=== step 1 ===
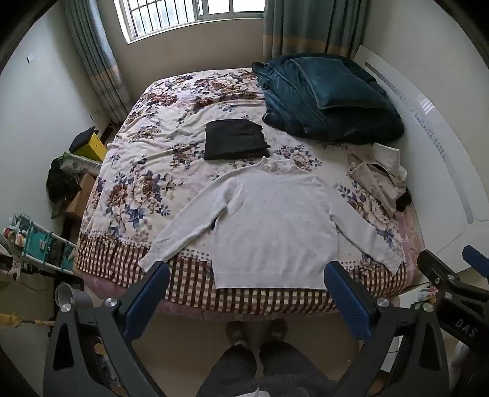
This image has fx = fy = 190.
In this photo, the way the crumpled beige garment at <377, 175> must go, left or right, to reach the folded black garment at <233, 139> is left.
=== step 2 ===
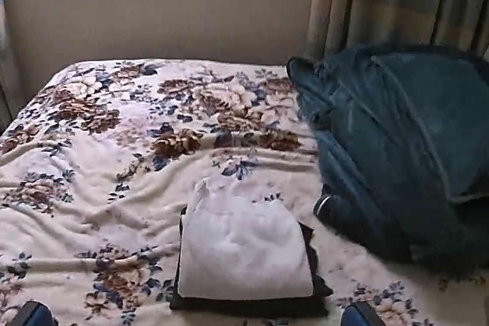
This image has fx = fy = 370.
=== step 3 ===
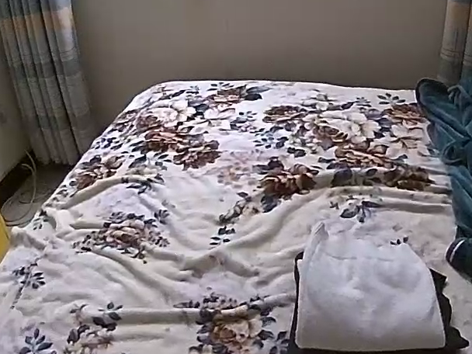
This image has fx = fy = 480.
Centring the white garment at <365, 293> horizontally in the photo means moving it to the left.
